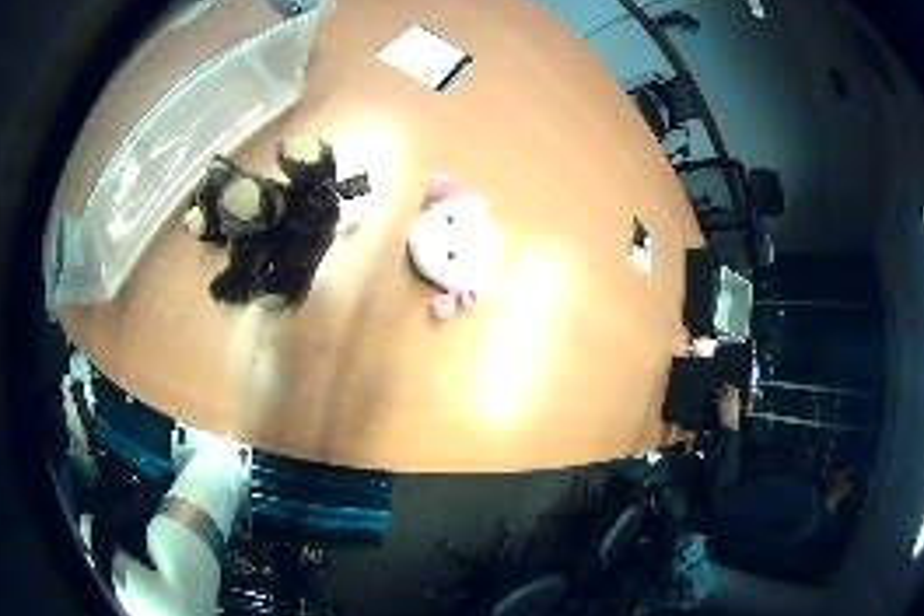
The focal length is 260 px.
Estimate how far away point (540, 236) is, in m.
0.503
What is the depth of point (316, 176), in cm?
18.3
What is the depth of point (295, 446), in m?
0.273
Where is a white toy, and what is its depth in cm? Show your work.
Location: (453, 236)
Opposite edges: (412, 234), (493, 269)
Size in pixels = sqrt((493 - 412)^2 + (269 - 234)^2) = 88 px
True size ≈ 11.3 cm
Depth = focal length * true size / size in pixels = 260 * 11.3 / 88 = 33.4 cm
